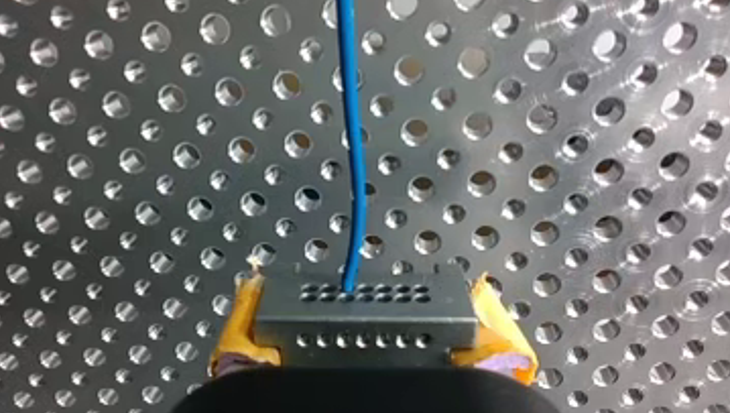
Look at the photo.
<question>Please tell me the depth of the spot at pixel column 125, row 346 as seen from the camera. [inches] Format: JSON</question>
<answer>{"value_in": 9.7}</answer>
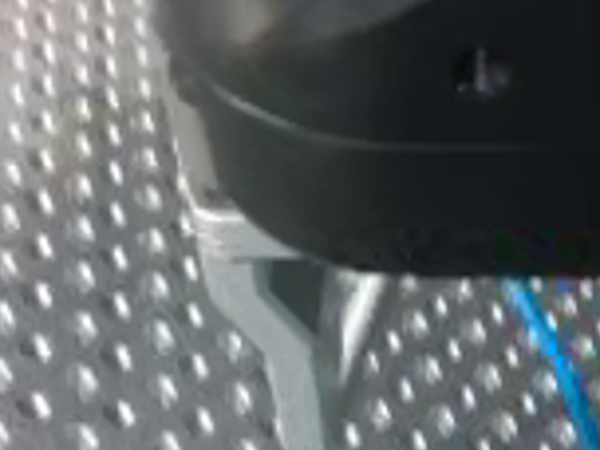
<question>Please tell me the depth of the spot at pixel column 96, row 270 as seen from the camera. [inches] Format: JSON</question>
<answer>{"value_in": 13.6}</answer>
